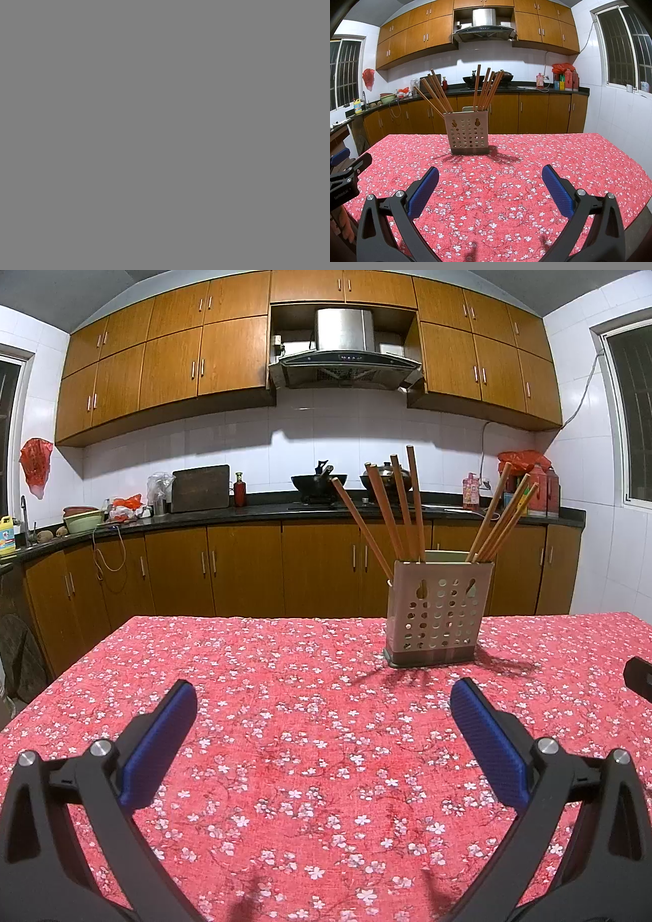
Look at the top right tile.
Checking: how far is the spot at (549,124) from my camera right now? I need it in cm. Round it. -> 158 centimeters.
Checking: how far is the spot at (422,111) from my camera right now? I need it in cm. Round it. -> 146 centimeters.
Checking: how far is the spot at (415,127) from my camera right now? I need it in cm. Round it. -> 154 centimeters.
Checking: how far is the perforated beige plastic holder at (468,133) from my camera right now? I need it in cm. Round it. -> 37 centimeters.
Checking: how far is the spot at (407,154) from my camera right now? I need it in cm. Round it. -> 38 centimeters.
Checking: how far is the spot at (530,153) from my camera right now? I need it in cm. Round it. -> 39 centimeters.
